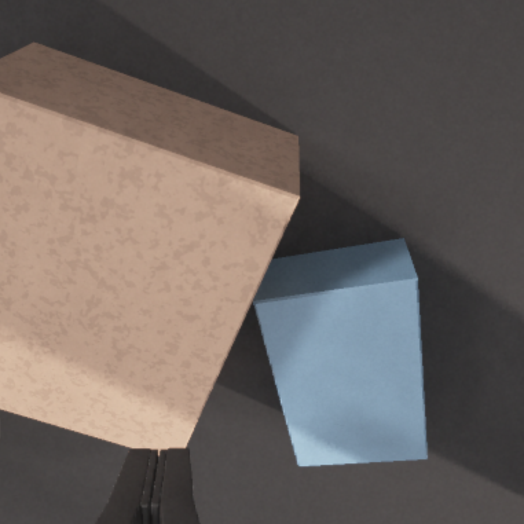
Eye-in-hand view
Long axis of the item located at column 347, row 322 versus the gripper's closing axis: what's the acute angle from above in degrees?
75 deg.
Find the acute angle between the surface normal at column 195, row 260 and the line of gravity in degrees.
0 deg.
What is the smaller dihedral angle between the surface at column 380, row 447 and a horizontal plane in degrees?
0 deg.
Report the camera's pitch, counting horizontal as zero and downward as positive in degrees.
57 deg.
